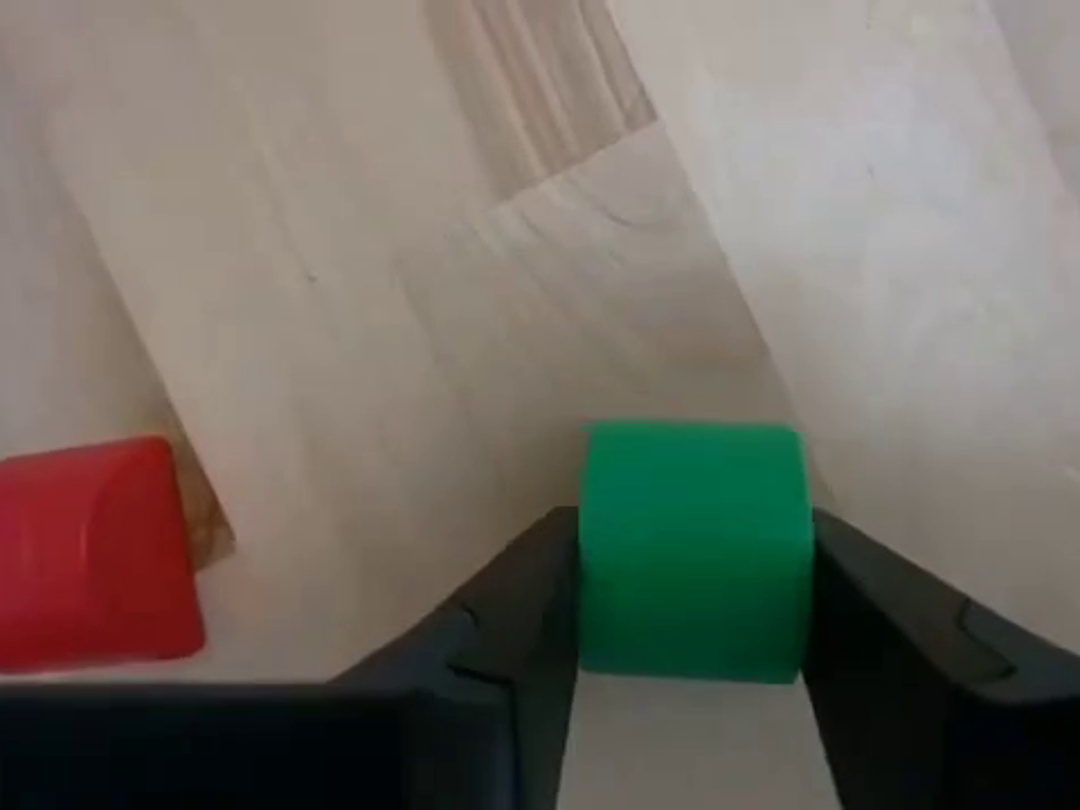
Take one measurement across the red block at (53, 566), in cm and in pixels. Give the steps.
Real size ≈ 3.1 cm
Opposite edges: (36, 456), (69, 667)
Apparent size = √((69 − 36)² + (667 − 456)²) = 214 px
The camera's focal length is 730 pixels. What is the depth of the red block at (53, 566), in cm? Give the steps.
Depth = focal length × real size / apparent size = 730 × 3.1 / 214 = 10.6 cm
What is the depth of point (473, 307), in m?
0.105
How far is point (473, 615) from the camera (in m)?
0.071
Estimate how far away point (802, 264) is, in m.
0.100
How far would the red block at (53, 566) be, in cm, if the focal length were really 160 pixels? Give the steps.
Depth = focal length × real size / apparent size = 160 × 3.1 / 214 = 2.3 cm
